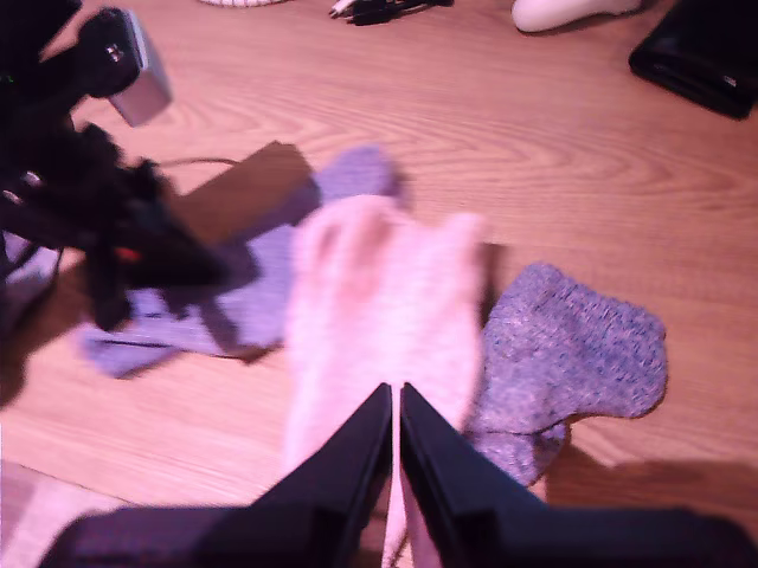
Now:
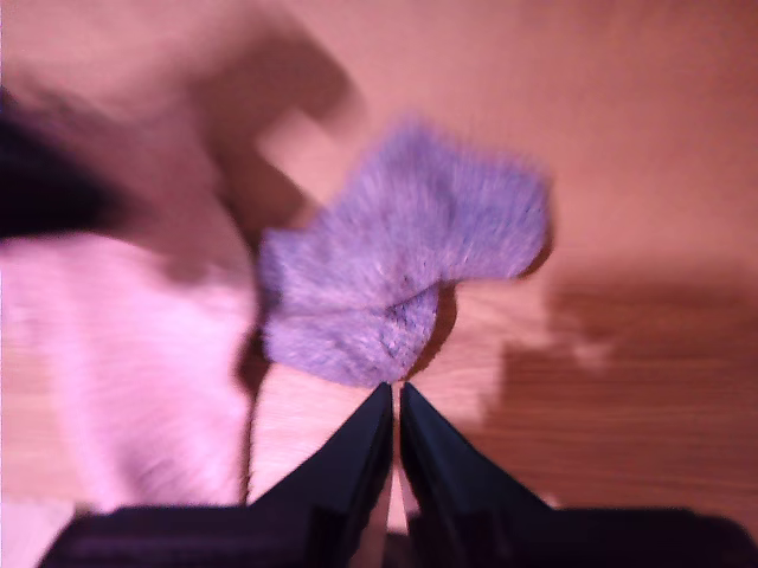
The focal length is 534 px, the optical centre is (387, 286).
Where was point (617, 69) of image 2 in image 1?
[729, 253]
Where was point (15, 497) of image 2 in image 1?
hidden
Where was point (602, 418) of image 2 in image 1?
hidden
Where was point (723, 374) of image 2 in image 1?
out of view
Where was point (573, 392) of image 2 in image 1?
hidden
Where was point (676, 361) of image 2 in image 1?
out of view
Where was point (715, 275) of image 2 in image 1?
out of view
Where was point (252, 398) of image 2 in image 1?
hidden
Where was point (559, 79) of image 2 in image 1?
[677, 255]
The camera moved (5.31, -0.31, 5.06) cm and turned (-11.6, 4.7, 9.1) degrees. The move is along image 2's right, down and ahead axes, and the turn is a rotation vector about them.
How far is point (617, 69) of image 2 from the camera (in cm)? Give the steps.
Same point in image 1: (729, 253)
Lens distortion: small
Corrected for the turn = (729, 253) rotated by (11.6, -4.7, -9.1) degrees = (665, 95)
Parallax in x = 665 − 617 = 48 px
Pixels from centre = 665 − 387 = 278 px
Depth = (focal length × move right − pixels from centre × move ahead) / parallax = (534 × 5.31 − 278 × 5.06) / 48 = (2835.54 − 1406.68) / 48 = 1428.86 / 48 = 29.8 cm
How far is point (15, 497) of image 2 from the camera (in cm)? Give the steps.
Same point in image 1: hidden, so can't triangulate
Depth ≈ 26.1 cm
